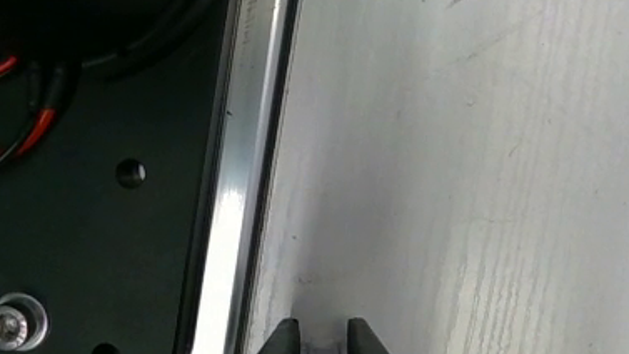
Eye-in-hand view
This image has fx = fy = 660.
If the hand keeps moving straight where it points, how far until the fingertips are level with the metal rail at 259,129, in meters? 0.029 meters forward.
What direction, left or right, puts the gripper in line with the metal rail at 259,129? I'd say left.
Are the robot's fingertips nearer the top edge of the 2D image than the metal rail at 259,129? No.
